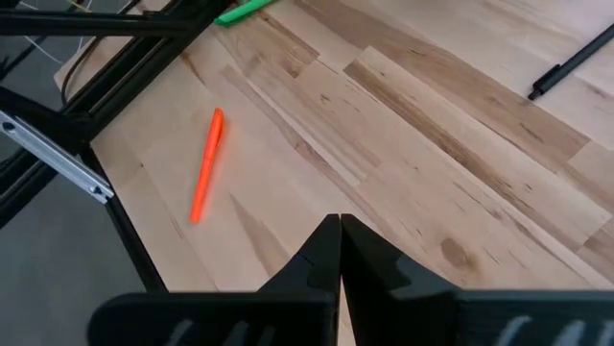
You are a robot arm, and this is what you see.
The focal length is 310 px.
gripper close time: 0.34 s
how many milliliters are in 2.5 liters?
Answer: There are 2500 milliliters in 2.5 liters.
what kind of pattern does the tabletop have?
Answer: It has a wood grain pattern made up of lighter and darker strips.
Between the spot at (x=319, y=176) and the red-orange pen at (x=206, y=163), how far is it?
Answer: approx. 0.139 meters
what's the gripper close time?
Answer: The gripper close time is 0.34 s.
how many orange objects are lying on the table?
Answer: There is one orange object on the table.
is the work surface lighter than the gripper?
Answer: Yes, it's lighter.
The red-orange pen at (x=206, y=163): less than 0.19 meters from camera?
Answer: no
